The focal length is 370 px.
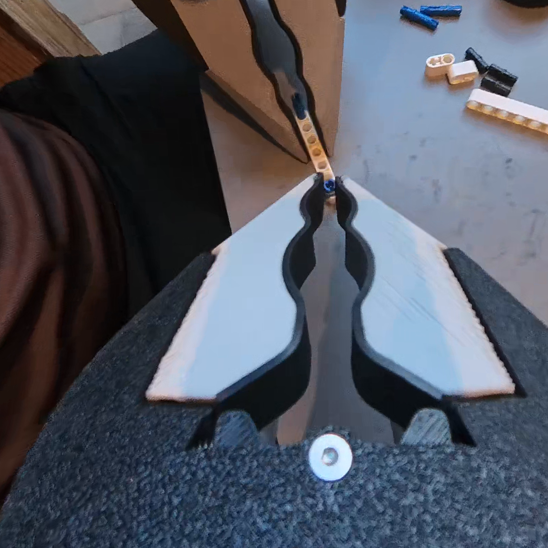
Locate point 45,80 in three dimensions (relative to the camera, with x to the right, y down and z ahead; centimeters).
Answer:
(-22.3, -19.7, 38.8)

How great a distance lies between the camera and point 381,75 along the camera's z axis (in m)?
0.191

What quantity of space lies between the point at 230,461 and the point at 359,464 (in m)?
0.018

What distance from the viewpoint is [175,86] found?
0.355 m

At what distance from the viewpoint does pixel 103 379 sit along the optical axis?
0.246ft

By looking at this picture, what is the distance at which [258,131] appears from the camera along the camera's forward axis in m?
0.204

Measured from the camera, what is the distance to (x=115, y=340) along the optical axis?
0.267ft

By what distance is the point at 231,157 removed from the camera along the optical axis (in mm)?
205

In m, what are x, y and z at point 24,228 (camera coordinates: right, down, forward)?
(-0.137, -0.029, 0.235)

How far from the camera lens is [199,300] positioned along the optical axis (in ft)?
0.284

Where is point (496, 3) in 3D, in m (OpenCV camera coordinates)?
(0.130, -0.160, 0.181)

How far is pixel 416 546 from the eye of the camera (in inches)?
1.85

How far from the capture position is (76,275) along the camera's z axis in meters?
0.260
